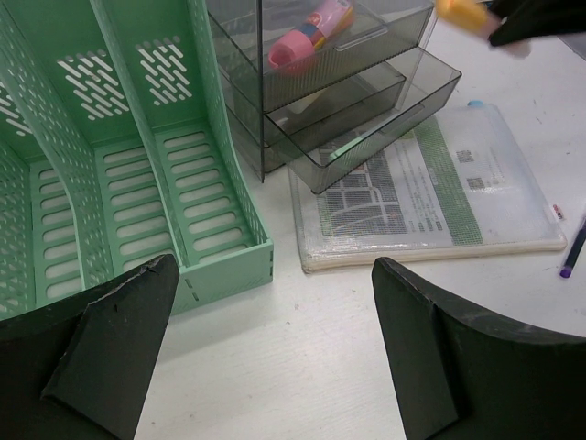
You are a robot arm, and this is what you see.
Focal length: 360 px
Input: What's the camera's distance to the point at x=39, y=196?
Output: 433 mm.
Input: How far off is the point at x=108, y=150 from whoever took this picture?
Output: 470 mm.
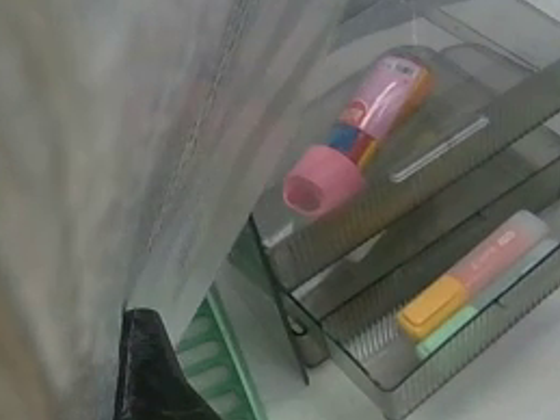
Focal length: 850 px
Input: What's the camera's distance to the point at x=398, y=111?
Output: 561 mm.
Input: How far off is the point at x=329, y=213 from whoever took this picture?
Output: 517 mm.
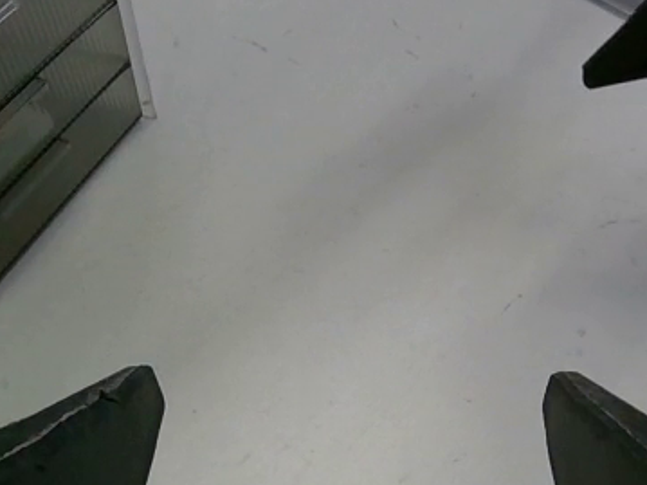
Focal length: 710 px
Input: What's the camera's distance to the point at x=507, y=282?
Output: 486 mm.
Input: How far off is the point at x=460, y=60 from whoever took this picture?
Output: 626 mm.
